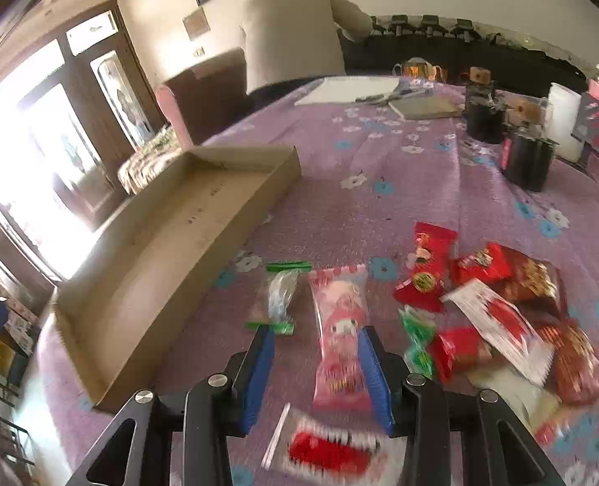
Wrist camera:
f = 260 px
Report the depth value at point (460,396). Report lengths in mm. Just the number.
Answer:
63
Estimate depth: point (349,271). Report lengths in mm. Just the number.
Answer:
175
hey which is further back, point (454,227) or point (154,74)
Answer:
point (154,74)
